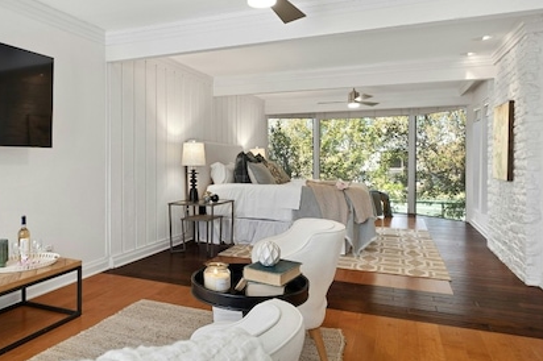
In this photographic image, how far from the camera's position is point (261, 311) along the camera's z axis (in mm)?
1154

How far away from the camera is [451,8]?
10.5ft

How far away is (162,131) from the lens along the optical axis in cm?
519

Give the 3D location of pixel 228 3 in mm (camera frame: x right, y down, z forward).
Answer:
(-364, -1478, 3394)

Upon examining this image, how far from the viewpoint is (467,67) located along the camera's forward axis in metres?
5.65

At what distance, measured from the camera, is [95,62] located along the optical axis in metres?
3.94

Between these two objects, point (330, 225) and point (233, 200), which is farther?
point (233, 200)

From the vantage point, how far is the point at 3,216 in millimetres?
2986

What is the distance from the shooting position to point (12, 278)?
243 centimetres

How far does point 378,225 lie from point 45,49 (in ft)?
19.4

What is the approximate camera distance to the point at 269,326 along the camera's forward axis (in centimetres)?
106

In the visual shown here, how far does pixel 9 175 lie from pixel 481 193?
6.77 m

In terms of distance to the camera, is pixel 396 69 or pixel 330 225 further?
pixel 396 69

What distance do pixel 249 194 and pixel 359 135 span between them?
4.47 metres

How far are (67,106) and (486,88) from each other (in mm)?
5782

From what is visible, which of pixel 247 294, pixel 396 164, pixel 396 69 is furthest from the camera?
pixel 396 164

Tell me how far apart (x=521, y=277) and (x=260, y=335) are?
13.7 feet

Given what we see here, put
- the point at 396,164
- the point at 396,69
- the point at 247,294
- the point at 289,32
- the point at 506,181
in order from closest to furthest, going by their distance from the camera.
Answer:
the point at 247,294 < the point at 289,32 < the point at 506,181 < the point at 396,69 < the point at 396,164

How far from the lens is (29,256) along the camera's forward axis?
9.07ft

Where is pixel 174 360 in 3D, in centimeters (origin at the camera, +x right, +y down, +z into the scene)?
(-18, 34, 78)

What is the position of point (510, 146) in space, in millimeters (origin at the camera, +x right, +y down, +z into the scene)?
(2512, -370, 4806)

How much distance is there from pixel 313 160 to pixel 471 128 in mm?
3108

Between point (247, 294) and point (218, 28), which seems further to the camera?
point (218, 28)
